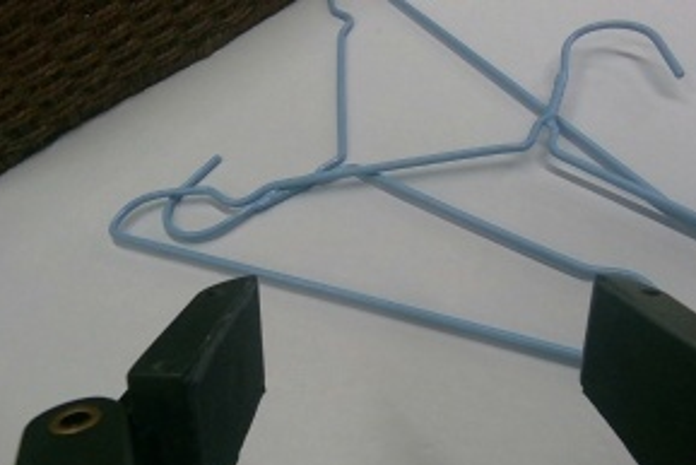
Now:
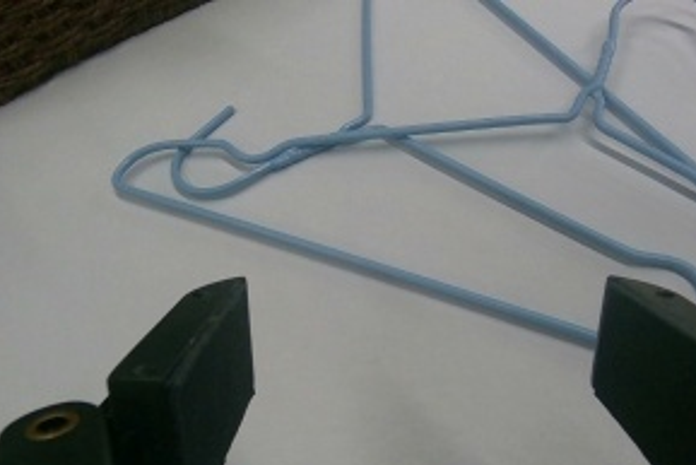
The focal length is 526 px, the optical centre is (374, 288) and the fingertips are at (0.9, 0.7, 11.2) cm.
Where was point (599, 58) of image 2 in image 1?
[553, 90]
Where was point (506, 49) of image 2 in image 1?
[468, 86]
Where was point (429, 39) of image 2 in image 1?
[398, 82]
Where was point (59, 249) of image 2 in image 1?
[61, 295]
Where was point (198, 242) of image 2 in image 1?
[188, 282]
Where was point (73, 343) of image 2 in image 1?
[74, 378]
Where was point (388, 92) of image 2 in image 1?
[361, 133]
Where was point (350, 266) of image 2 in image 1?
[328, 296]
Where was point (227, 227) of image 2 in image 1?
[215, 267]
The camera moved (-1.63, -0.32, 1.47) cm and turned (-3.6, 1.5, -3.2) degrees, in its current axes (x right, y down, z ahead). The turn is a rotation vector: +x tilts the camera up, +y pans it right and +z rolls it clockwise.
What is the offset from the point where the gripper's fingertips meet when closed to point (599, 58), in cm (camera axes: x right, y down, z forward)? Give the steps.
In image 1: (553, 90)
Lens distortion: small
Without the rotation = (553, 90) rotated by (3.6, -1.5, 3.2) degrees = (554, 64)
Shift in x = 554 - 599 = -45 px
Pixels from centre = 554 - 374 = 180 px
Depth = (focal length * move right - pixels from centre * move ahead) / shift = (526 * (-1.63) - 180 * 1.47) / (-45) = (-857.38 - 264.6) / (-45) = -1121.98 / (-45) = 24.9 cm
Right of the camera ~ 10.8 cm
Down from the camera ~ -11.0 cm
Offset = (right, down, depth) - fingertips = (10.8, -11.0, 24.9) - (0.9, 0.7, 11.2) = (9.9, -11.7, 13.7) cm
Between the fingers? no
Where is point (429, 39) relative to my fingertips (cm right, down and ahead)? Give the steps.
In image 1: (398, 82)
Lens distortion: small
Without the rotation = (398, 82) rotated by (3.6, -1.5, 3.2) degrees = (397, 44)
Shift in x = 397 - 429 = -32 px
Pixels from centre = 397 - 374 = 23 px
Depth = (focal length * move right - pixels from centre * move ahead) / shift = (526 * (-1.63) - 23 * 1.47) / (-32) = (-857.38 - 33.81) / (-32) = -891.19 / (-32) = 27.8 cm
Right of the camera = (x - centre x) * depth / focal length = (429 - 374) * 27.8 / 526 = 2.9 cm
Down from the camera = (y - centre y) * depth / focal length = (39 - 288) * 27.8 / 526 = -13.2 cm
Offset = (right, down, depth) - fingertips = (2.9, -13.2, 27.8) - (0.9, 0.7, 11.2) = (2.0, -13.9, 16.6) cm
Between the fingers? no
